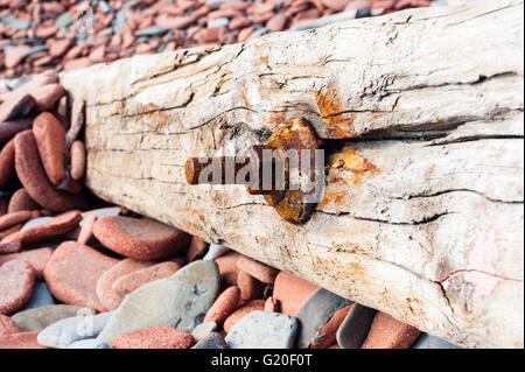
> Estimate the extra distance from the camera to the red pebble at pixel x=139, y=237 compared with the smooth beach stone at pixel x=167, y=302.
97 mm
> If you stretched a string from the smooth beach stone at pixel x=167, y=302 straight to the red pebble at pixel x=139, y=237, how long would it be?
117 mm
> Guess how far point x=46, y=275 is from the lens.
732 mm
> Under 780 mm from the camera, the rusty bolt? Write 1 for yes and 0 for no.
1
